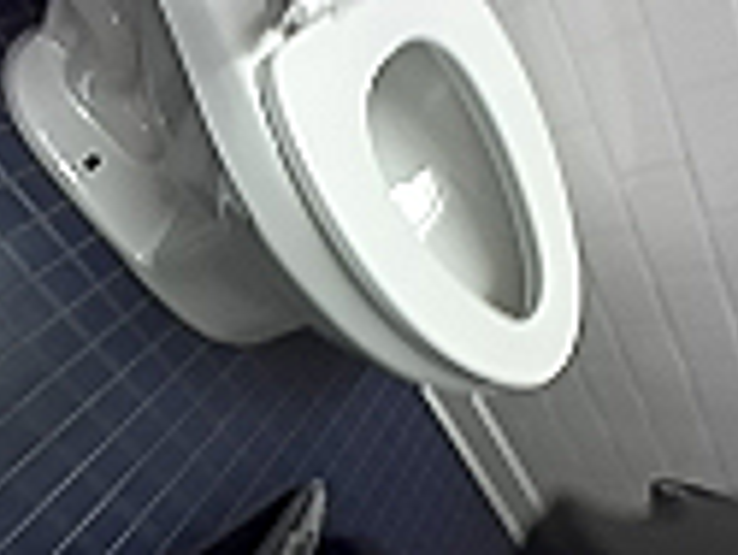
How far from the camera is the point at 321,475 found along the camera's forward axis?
87.6 cm

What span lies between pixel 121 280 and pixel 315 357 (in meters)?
0.343

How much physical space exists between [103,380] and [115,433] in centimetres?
6.8

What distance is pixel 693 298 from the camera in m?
0.688

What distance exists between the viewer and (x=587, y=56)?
1.962 ft

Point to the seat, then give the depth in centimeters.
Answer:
(321, 191), 36.6 centimeters

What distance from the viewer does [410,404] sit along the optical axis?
107.1 centimetres

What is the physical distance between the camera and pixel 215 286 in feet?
2.206

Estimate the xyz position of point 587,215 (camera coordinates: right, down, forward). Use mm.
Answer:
(293, -83, 703)

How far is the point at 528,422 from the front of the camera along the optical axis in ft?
3.304

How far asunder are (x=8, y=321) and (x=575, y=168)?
70.4 cm

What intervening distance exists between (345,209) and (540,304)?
0.836ft

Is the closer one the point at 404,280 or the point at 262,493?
the point at 404,280

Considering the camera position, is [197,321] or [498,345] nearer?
[498,345]

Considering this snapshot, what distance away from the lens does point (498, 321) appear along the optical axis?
478 mm

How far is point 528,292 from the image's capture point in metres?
0.549

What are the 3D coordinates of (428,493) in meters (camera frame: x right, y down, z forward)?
(0.121, 0.440, 1.064)

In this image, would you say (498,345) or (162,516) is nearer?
(498,345)
